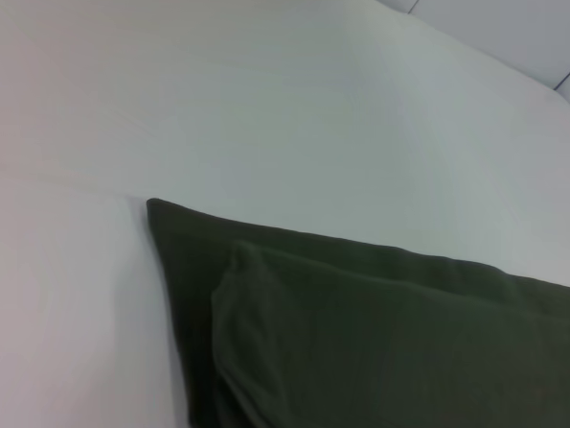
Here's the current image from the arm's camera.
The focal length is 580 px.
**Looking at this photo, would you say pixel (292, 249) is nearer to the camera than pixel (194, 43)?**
yep

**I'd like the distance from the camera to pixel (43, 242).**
27.2 cm

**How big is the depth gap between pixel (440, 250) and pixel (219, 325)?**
17.6 cm

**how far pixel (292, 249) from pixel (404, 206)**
15.8 cm

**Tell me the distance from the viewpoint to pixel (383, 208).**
46.5 cm

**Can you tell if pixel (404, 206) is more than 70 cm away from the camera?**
nope

